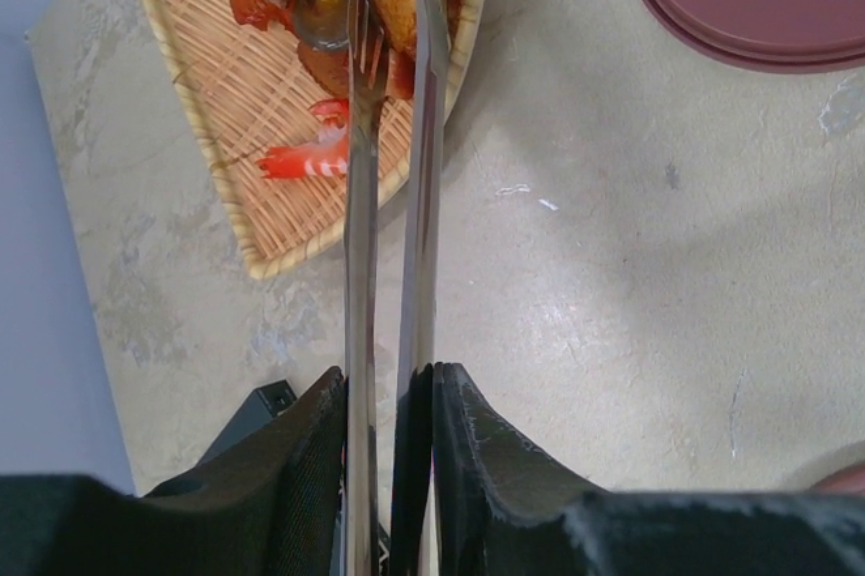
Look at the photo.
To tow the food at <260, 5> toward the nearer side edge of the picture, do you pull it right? No.
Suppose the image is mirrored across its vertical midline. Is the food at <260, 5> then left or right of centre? Right.
